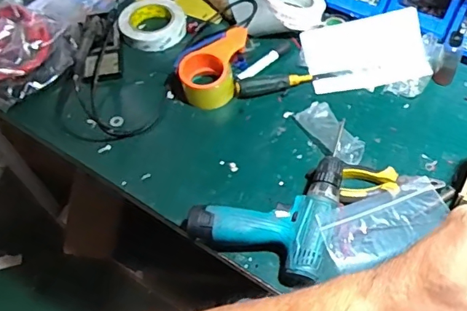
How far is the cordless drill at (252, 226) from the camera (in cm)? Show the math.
Edge pixels: (190, 210), (337, 209)
Real size ≈ 21.3 cm
Size in pixels = √((337 - 190)² + (210 - 209)²) = 147 px
Focal length ≈ 470 px
Distance = focal length × real size / size in pixels = 470 × 21.3 / 147 = 68.1 cm
